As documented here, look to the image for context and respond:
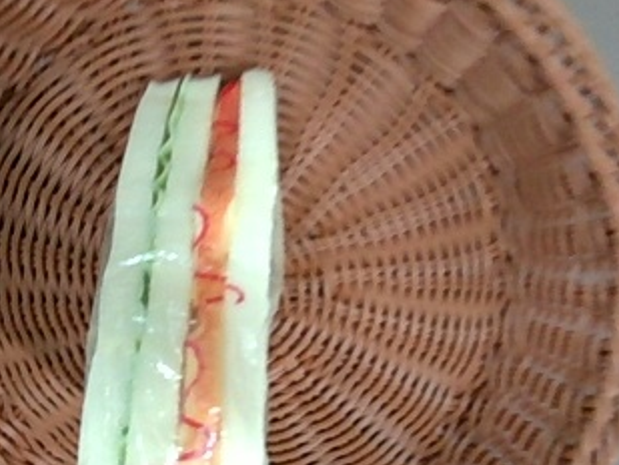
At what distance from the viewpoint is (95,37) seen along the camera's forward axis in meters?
0.287

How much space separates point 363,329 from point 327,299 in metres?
0.019

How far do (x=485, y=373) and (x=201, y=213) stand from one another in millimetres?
134

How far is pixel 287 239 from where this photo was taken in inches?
11.82

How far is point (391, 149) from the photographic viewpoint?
0.970ft

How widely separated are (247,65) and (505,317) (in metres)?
0.137

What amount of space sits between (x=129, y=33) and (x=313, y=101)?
73mm

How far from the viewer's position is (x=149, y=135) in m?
0.264

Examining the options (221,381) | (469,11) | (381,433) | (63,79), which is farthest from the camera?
(381,433)

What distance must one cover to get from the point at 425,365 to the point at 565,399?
0.053m

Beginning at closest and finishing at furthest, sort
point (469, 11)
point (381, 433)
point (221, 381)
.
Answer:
point (221, 381), point (469, 11), point (381, 433)

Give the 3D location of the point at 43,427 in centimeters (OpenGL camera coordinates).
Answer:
(-10.9, -8.0, -31.1)

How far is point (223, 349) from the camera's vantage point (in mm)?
239

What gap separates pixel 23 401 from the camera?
1.016 ft

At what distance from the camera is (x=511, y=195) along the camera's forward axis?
291 mm

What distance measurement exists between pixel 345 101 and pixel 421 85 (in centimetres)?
2.8

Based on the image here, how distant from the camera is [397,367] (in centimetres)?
31.2

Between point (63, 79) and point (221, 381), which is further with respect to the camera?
point (63, 79)

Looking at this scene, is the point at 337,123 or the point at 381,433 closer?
the point at 337,123

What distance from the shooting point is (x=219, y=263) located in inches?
9.63

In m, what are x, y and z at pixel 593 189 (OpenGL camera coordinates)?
(0.094, 0.014, -0.266)

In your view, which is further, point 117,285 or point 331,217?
point 331,217

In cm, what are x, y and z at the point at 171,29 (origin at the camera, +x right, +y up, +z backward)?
(-5.2, 7.6, -28.5)
